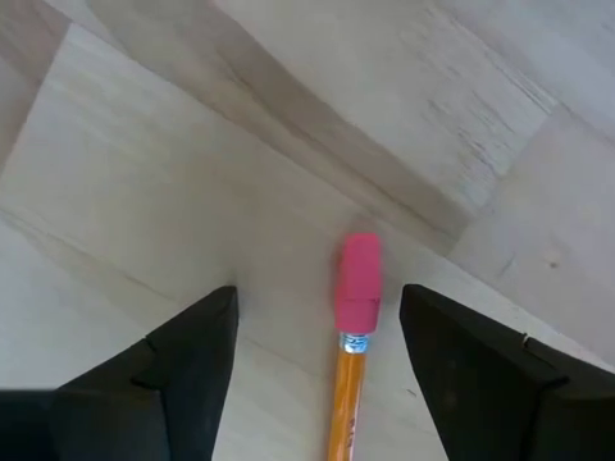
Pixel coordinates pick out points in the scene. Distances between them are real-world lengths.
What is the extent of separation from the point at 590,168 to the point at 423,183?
0.146 ft

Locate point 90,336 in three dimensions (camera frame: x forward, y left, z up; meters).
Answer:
(0.107, 0.059, -0.029)

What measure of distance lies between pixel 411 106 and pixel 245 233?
51 millimetres

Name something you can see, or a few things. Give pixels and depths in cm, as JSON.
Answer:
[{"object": "orange pencil", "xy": [350, 346], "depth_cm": 11.3}]

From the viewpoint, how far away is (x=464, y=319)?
0.083m

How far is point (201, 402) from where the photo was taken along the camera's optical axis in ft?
0.249

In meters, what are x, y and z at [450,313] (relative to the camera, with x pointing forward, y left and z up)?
(0.087, -0.029, -0.017)

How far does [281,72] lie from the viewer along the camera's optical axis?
0.315ft

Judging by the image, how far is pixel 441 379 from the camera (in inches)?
3.34

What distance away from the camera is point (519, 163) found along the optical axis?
110 millimetres

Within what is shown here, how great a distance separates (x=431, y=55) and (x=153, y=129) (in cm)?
6.8

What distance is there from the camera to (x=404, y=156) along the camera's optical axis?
0.105 m

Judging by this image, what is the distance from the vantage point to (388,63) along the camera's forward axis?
0.324ft

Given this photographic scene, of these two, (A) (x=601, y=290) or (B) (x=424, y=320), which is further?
(A) (x=601, y=290)

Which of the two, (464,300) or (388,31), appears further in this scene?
(464,300)

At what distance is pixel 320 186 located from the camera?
0.105m

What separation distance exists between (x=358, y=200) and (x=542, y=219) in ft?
0.167

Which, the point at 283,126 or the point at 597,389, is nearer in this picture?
the point at 597,389
